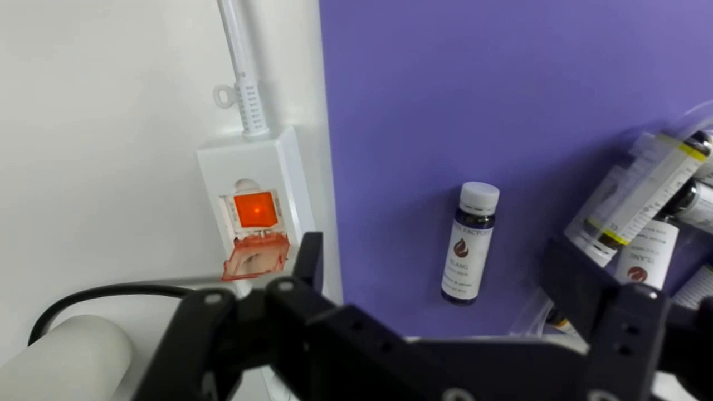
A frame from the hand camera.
The physical length of the bottle at (474, 221) comes to roughly 8.1 cm.
A gripper closing on the orange switch at (253, 204) needs an opening of about 2.2 cm.
The bottle at (474, 221) is approximately 2.3 cm in width.
The distance from the bottle at (474, 221) to the orange switch at (253, 204) is 12.9 cm.
The orange switch at (253, 204) sits 22.9 cm from the camera.
